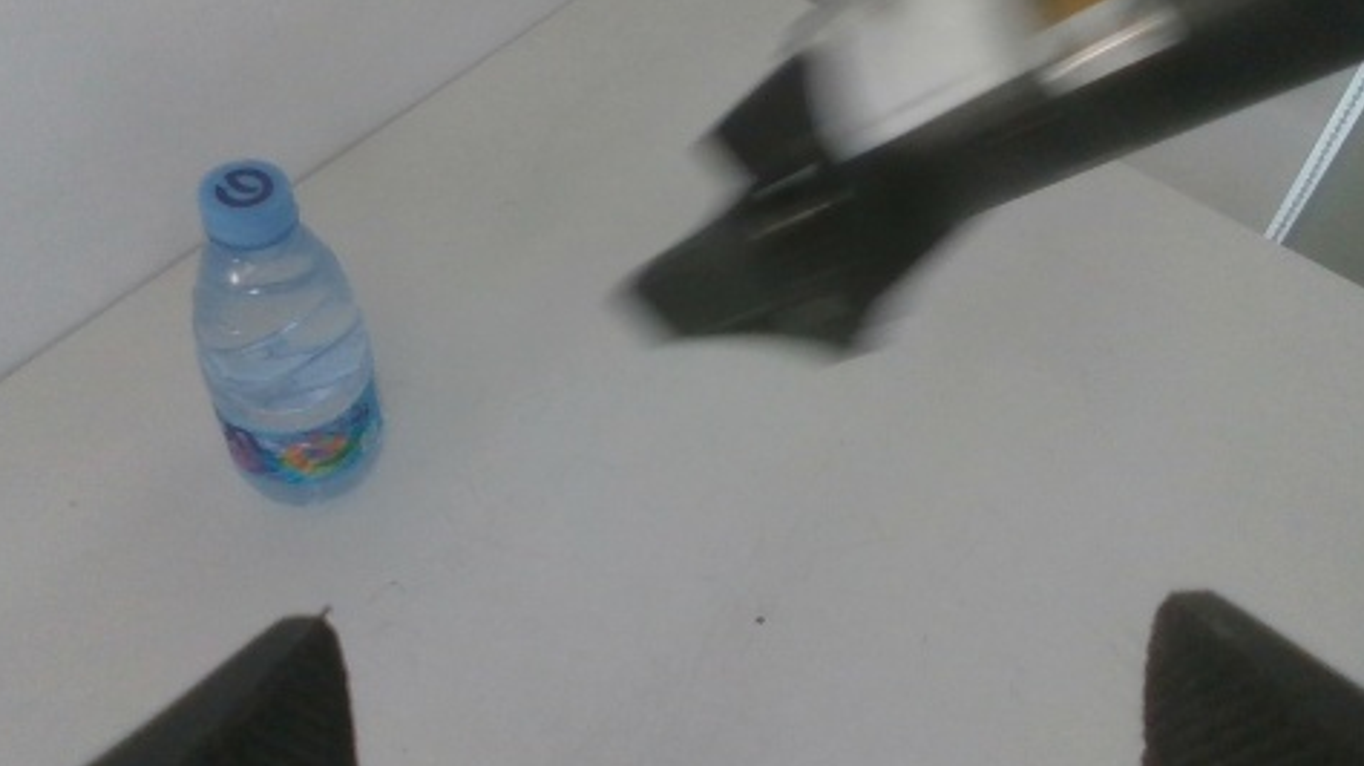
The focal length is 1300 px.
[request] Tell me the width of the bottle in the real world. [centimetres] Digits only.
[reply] 5.9
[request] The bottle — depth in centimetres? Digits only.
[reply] 48.9
